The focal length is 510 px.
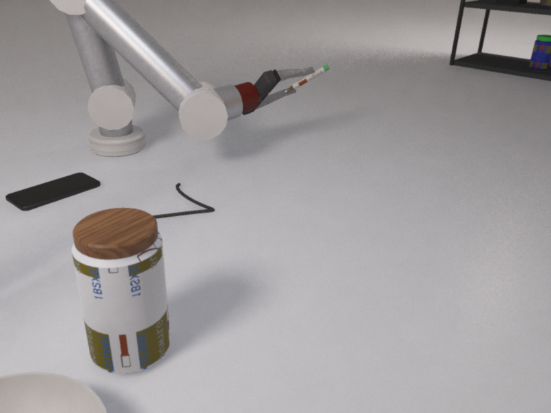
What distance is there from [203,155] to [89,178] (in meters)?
0.237

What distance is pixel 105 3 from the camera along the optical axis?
905 millimetres

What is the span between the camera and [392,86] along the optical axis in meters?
1.628

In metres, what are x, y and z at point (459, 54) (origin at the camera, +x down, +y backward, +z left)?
(-0.640, -2.162, -0.773)

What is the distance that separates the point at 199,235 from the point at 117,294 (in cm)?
30.4

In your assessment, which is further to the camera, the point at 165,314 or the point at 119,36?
the point at 119,36

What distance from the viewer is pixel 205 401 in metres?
0.486

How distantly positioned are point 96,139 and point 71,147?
0.087 meters

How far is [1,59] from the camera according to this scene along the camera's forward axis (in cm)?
182.1

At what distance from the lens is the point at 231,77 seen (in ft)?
5.497

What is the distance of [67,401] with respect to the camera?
45.2cm

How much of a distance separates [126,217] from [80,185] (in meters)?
0.442

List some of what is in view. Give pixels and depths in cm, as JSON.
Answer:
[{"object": "phone", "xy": [52, 191], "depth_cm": 86.2}, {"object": "jar", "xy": [122, 288], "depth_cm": 46.2}, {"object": "marker", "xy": [308, 78], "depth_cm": 108.7}]

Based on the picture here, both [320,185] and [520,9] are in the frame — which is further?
[520,9]

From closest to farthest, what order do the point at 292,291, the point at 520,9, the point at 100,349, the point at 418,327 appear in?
the point at 100,349, the point at 418,327, the point at 292,291, the point at 520,9

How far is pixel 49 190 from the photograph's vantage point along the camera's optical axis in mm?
867

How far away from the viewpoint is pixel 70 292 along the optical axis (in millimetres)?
631

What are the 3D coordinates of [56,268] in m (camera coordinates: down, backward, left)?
(0.081, -0.677, 0.289)
